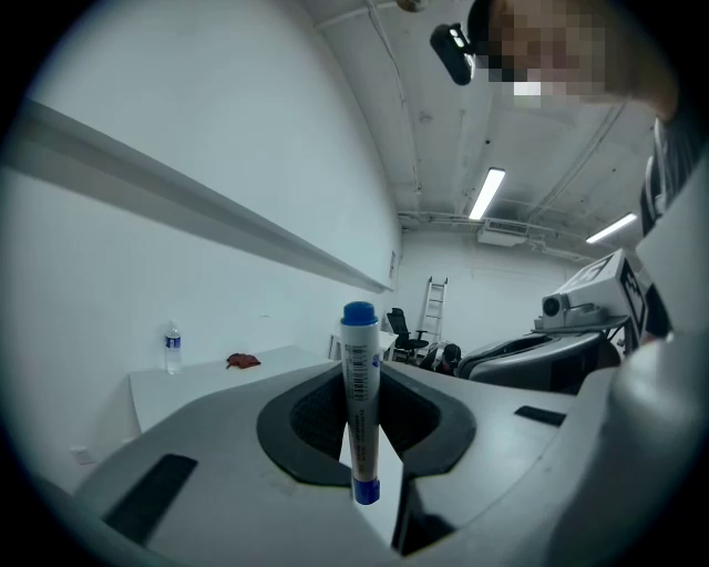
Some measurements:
Q1. Relative to the camera, is the spot at pixel (279,223) farther off than the spot at pixel (299,278)? (Y/N)
A1. N

Q2. depth from camera for the spot at pixel (244,378)
Reply in plain English.
A2. Along the camera's viewing axis, the spot at pixel (244,378) is 55.4 centimeters out.

Q3. Estimate the distance between the camera and the spot at pixel (228,339). Reply in plain English.
A3. The estimated depth of the spot at pixel (228,339) from the camera is 64.9 centimeters.

Q4. How far does the camera sit from the spot at pixel (423,197)? Reply in plain English.
A4. From the viewpoint of this photo, the spot at pixel (423,197) is 270.6 centimeters away.

Q5. What depth does the camera see the spot at pixel (329,310) at? Reply in plain English.
A5. The depth of the spot at pixel (329,310) is 149.1 centimeters.

Q6. Estimate the camera's range to the spot at pixel (483,278). Reply in plain English.
A6. From the viewpoint of this photo, the spot at pixel (483,278) is 314.1 centimeters away.

